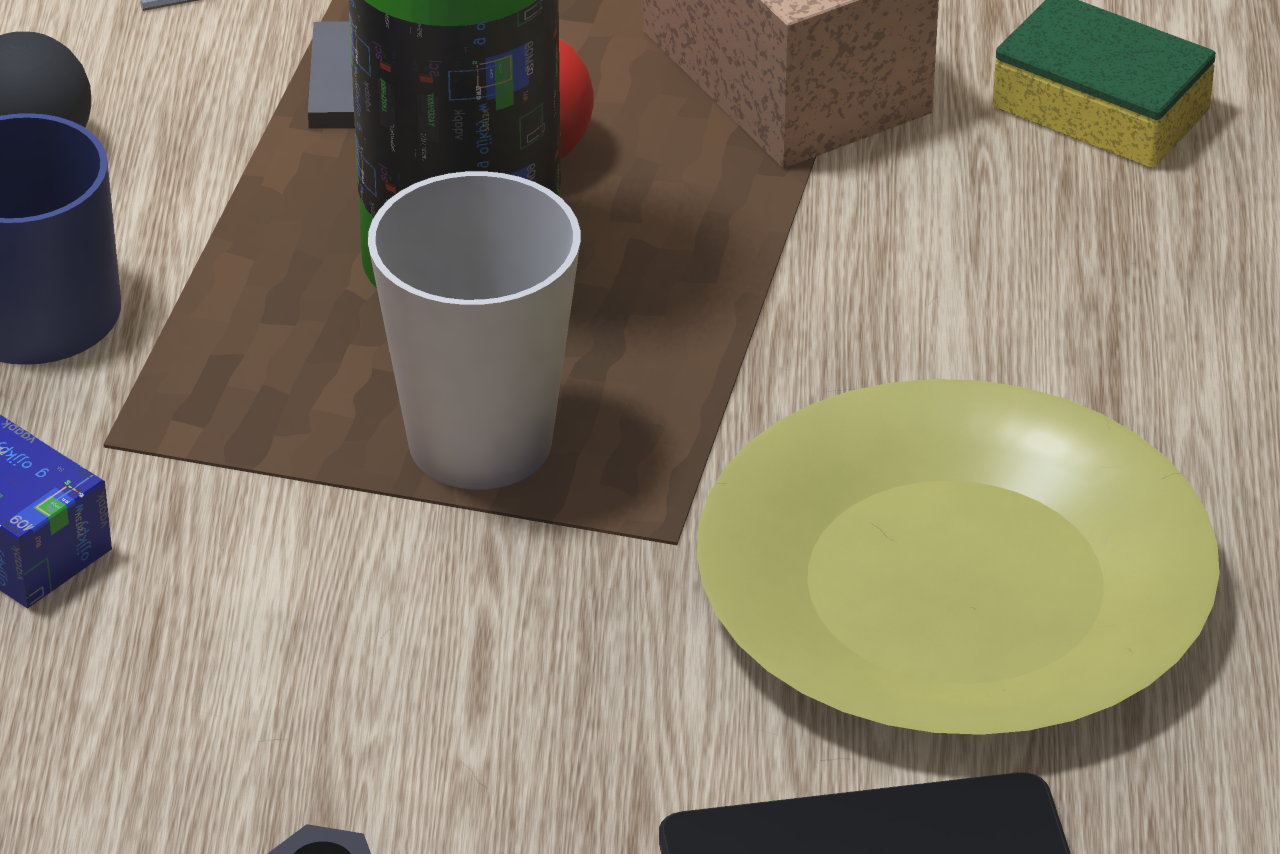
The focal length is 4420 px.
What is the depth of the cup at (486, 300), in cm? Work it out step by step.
True size ~ 13.0 cm
Edge pixels: (461, 172), (522, 479)
Size in pixels = sqrt((522 - 461)**2 + (479 - 172)**2) = 313 px
Distance from the camera = focal length * true size / size in pixels = 4420 * 13.0 / 313 = 183.6 cm
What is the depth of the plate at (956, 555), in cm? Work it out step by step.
True size ~ 20.8 cm
Edge pixels: (697, 546), (1218, 566)
Size in pixels = sqrt((1218 - 697)**2 + (566 - 546)**2) = 521 px
Distance from the camera = focal length * true size / size in pixels = 4420 * 20.8 / 521 = 176.5 cm
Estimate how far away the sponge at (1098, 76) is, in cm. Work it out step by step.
True size ~ 9.6 cm
Edge pixels: (1003, 41), (1202, 116)
Size in pixels = sqrt((1202 - 1003)**2 + (116 - 41)**2) = 213 px
Distance from the camera = focal length * true size / size in pixels = 4420 * 9.6 / 213 = 199.2 cm
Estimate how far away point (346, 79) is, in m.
2.025
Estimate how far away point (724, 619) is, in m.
1.743
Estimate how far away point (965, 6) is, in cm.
208.7
